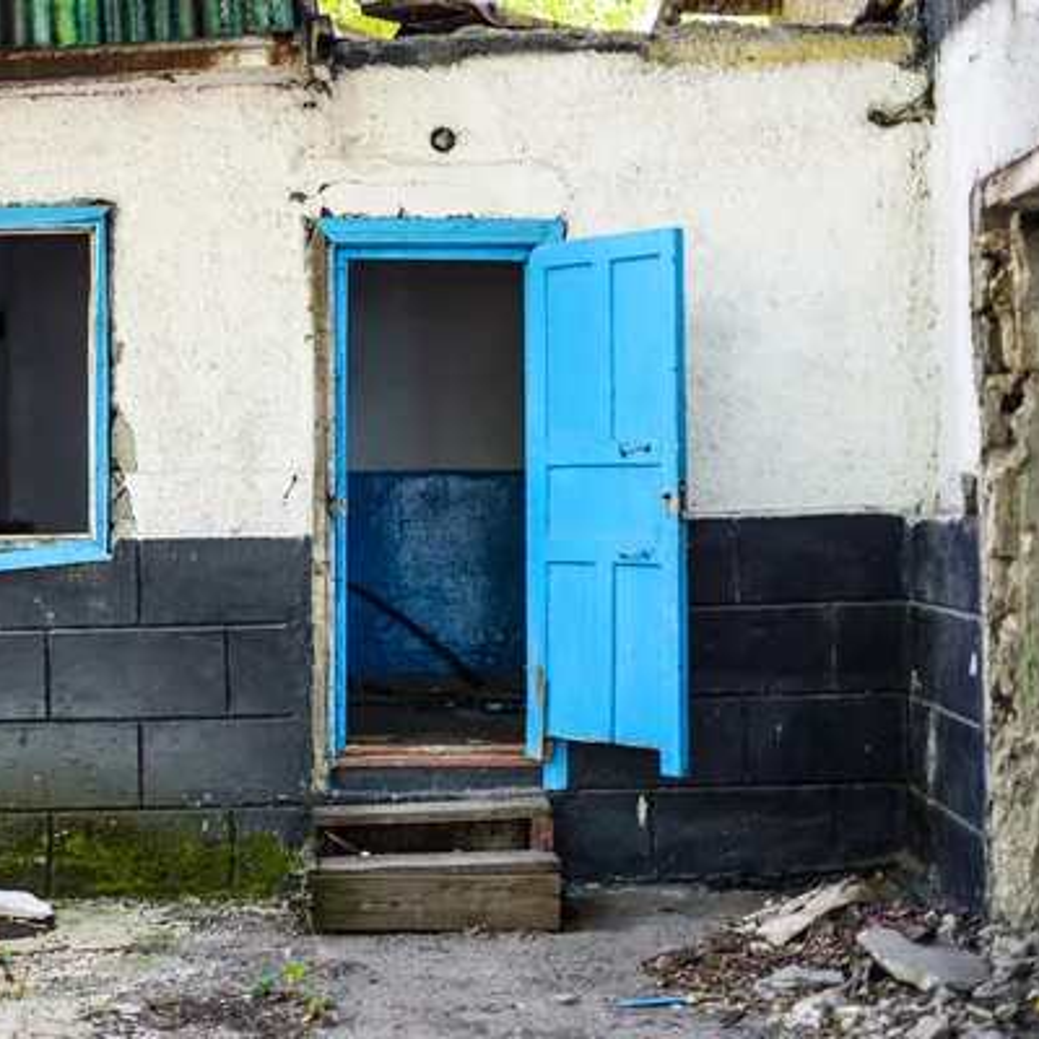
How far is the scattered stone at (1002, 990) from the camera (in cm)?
425.0
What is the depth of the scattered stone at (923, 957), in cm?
448.0
